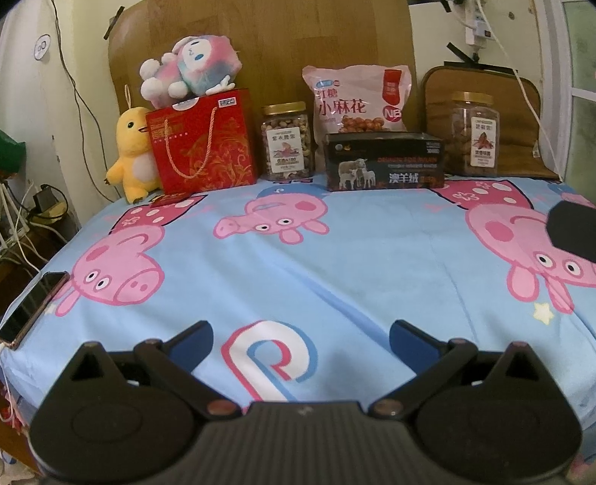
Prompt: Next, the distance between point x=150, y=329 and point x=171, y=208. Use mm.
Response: About 316 mm

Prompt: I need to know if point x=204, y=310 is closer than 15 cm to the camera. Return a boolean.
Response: False

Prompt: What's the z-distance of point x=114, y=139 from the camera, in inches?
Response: About 25.1 in

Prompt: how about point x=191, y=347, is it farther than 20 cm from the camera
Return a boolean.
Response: False

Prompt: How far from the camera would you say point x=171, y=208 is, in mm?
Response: About 489 mm

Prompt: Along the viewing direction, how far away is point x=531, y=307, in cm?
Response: About 18.7 cm

